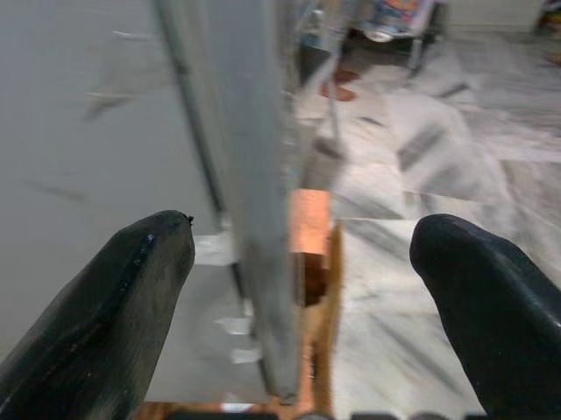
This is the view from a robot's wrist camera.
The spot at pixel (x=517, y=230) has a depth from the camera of 106.0 centimeters.
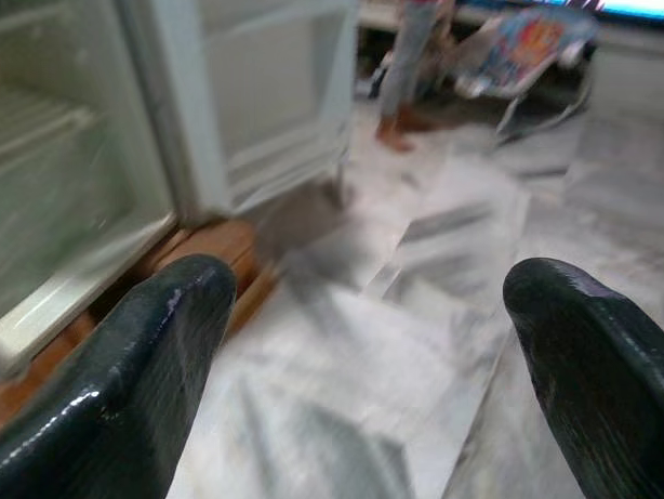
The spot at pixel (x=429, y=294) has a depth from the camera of 109.6 centimeters.
